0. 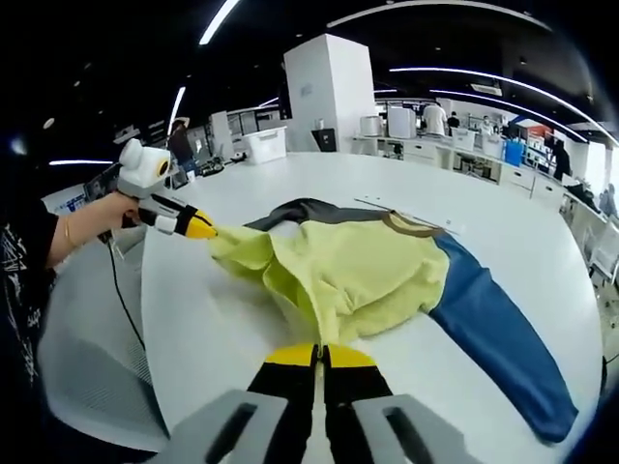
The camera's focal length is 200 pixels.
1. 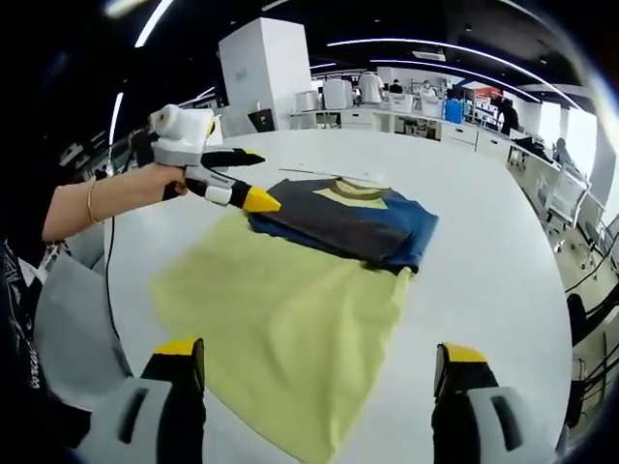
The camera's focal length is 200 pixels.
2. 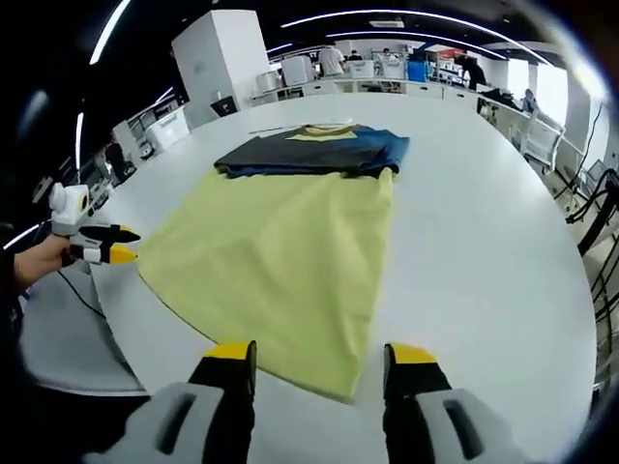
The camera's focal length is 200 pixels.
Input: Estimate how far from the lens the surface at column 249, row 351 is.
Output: I'd estimate 9.1 cm.
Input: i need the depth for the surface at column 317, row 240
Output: Roughly 18.0 cm.
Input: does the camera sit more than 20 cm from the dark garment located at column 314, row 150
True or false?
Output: true
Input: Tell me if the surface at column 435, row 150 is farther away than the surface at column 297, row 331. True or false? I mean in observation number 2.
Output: true
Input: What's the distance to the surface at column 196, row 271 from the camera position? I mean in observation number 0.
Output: Approximately 34.4 cm.
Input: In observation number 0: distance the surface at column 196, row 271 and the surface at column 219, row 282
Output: I get 7.5 cm.
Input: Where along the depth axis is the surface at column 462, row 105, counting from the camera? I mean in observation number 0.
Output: Approximately 374.0 cm.
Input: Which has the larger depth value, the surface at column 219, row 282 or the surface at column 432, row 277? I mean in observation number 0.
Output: The surface at column 219, row 282 is further.
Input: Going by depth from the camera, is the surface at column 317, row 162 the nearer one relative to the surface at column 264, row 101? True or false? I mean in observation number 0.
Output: true
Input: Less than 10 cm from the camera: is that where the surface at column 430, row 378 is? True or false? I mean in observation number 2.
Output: true
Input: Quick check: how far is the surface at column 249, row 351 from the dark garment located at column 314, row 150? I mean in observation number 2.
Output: 30.7 cm
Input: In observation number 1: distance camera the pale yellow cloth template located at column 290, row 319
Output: The camera is 20.9 cm from the pale yellow cloth template located at column 290, row 319.
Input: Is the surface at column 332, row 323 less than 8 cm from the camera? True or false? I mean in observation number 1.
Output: false
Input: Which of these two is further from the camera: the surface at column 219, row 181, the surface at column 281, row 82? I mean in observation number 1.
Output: The surface at column 281, row 82, it's more distant.
